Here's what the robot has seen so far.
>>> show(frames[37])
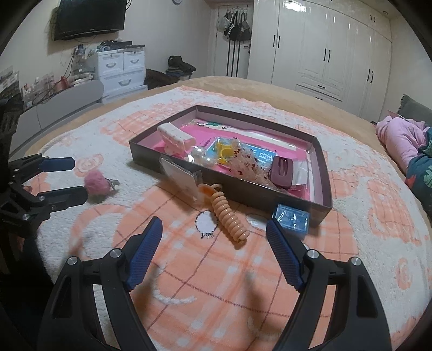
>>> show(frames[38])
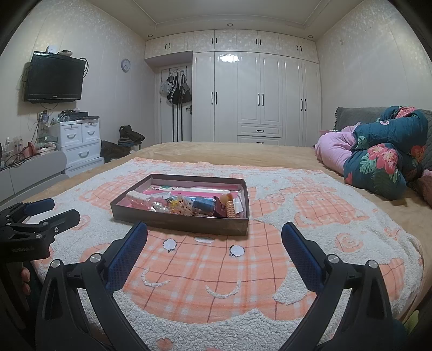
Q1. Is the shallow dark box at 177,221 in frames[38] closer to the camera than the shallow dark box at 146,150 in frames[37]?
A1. No.

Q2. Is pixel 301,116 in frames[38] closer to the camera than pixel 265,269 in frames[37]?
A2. No.

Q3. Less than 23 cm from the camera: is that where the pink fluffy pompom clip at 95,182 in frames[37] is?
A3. Yes.

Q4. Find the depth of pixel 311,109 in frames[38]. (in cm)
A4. 243.0

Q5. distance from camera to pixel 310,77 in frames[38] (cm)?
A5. 224.0

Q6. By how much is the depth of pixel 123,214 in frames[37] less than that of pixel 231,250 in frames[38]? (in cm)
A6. 8.6

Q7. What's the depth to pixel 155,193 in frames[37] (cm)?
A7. 20.1

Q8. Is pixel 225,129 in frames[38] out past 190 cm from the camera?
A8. Yes.

